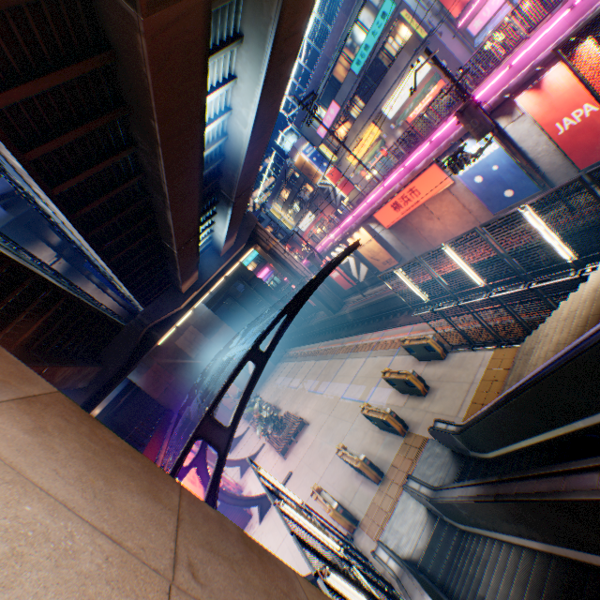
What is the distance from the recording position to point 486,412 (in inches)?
264

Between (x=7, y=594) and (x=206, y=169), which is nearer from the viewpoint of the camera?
(x=7, y=594)

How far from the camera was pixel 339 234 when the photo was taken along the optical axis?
2895 centimetres

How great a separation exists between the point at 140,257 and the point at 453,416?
1962cm

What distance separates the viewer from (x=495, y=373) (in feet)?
35.6

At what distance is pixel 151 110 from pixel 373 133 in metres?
27.7

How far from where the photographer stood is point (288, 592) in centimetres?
258

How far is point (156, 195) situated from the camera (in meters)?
13.7

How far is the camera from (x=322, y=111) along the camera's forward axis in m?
33.2

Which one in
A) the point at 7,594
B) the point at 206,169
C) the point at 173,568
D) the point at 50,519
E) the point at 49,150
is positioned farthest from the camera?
the point at 206,169

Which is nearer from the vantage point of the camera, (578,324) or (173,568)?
(173,568)

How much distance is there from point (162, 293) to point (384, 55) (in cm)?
2914

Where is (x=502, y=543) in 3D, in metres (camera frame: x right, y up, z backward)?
(3.99, -4.81, -5.93)

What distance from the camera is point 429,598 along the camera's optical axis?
4.81 m

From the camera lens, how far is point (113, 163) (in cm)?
1075

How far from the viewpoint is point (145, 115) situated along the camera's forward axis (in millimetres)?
9117

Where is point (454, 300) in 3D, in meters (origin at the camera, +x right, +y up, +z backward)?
(5.90, -0.02, -11.47)

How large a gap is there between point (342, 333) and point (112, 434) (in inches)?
1202

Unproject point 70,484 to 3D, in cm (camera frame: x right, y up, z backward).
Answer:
(-134, -108, -175)

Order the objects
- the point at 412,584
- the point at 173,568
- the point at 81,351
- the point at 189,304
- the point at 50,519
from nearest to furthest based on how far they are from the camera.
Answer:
the point at 50,519
the point at 173,568
the point at 412,584
the point at 81,351
the point at 189,304

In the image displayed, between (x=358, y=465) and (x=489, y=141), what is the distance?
14638 millimetres

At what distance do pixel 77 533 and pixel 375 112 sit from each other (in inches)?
1365

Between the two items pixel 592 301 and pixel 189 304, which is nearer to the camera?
pixel 592 301
